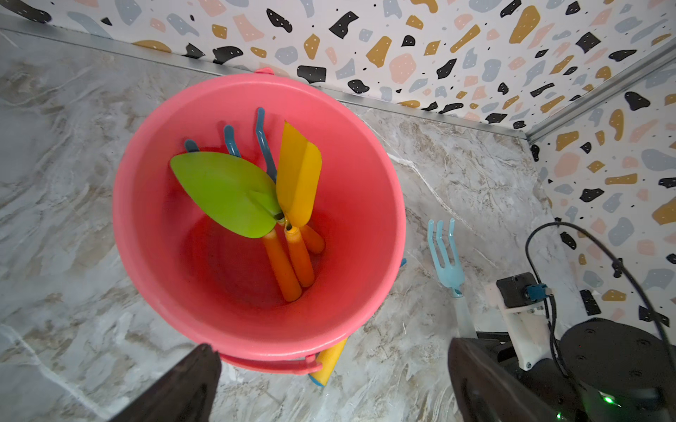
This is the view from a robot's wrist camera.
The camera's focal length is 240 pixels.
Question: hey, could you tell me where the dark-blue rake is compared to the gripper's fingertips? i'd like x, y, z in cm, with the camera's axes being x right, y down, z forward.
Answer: (-7.1, -12.3, 14.3)

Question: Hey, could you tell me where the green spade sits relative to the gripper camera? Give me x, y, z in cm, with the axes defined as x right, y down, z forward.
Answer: (-9.3, -2.1, 20.6)

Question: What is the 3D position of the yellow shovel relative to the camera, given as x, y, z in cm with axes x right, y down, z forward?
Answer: (-3.1, -3.6, 20.7)

